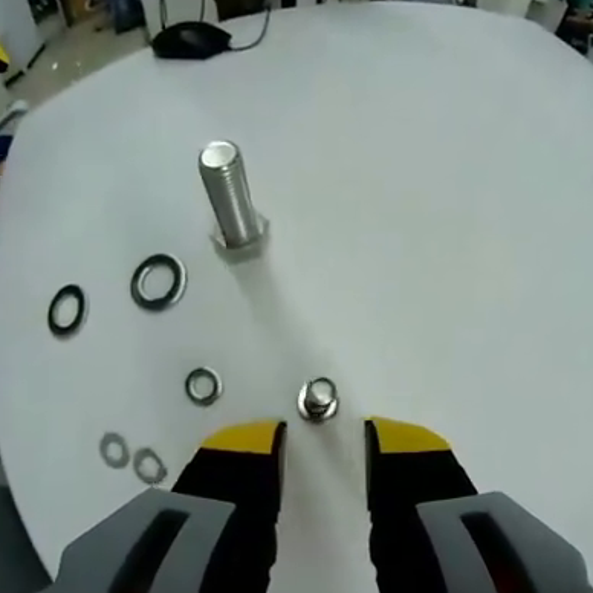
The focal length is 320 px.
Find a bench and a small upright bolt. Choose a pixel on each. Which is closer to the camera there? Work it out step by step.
Bench: at (499, 213), depth ~ 19.6 cm
Small upright bolt: at (318, 399), depth ~ 14.5 cm
Comparison: 14.5 < 19.6
Closer: small upright bolt
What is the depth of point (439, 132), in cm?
23.1
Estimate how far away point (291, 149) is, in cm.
21.8
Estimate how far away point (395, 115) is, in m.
0.238
